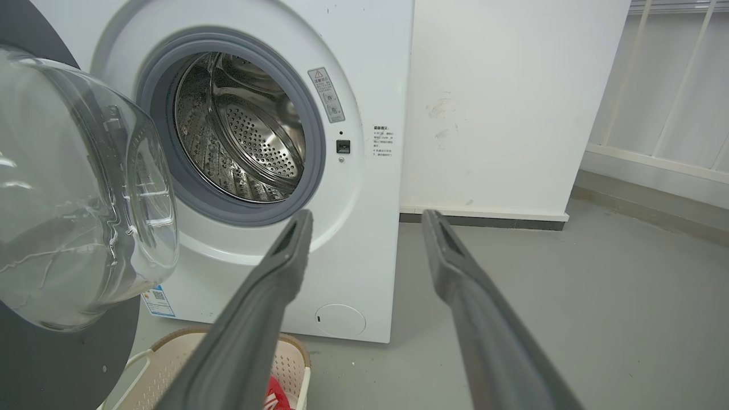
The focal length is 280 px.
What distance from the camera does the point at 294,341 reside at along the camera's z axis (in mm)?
509

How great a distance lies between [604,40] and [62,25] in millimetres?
1266

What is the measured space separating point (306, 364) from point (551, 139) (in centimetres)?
101.0

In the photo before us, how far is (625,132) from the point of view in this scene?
1287mm

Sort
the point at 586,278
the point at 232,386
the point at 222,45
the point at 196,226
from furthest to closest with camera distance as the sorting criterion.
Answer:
the point at 586,278 > the point at 196,226 > the point at 222,45 > the point at 232,386

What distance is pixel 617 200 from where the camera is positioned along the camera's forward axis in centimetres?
124.6

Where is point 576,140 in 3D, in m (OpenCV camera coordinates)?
(0.734, -0.215, 0.940)

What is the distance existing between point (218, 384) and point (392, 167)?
1.329 ft

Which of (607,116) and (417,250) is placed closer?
(417,250)

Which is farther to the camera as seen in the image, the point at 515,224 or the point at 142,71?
the point at 515,224

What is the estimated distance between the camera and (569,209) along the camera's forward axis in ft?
4.12

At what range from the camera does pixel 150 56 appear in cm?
43.7

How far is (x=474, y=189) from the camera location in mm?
1063

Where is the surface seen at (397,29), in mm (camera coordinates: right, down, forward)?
(46, -223, 358)

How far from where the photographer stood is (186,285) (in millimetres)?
633

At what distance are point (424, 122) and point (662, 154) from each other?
4.009 ft

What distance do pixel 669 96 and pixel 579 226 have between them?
754 millimetres

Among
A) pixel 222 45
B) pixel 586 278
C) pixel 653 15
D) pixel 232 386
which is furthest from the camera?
pixel 653 15

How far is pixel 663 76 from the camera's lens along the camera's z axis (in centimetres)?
115.9

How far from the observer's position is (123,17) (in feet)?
1.34

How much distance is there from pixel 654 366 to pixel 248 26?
1065 mm

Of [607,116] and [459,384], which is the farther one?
[607,116]

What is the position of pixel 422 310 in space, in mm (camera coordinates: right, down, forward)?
(169, 293, 770)
